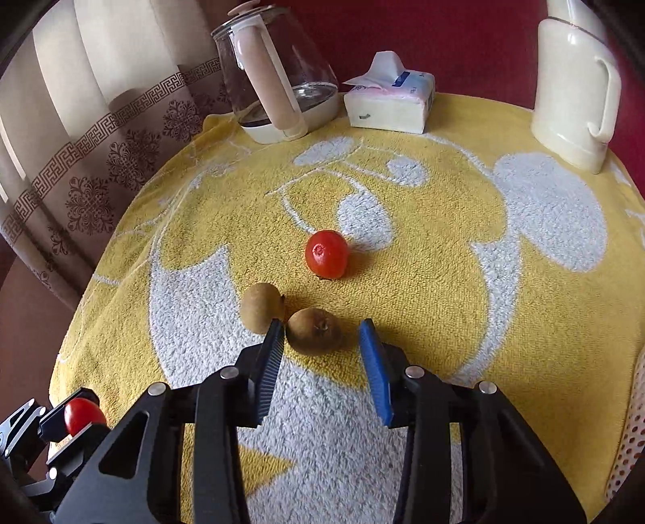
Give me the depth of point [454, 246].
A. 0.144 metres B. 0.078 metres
A
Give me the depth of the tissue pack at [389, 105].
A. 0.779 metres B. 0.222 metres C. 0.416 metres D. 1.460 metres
B
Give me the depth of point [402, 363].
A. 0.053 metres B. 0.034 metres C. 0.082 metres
C
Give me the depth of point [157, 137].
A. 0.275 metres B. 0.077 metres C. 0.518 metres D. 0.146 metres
C
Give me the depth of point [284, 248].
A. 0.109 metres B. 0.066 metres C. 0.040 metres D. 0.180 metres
D
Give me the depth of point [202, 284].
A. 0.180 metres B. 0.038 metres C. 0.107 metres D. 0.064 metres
A
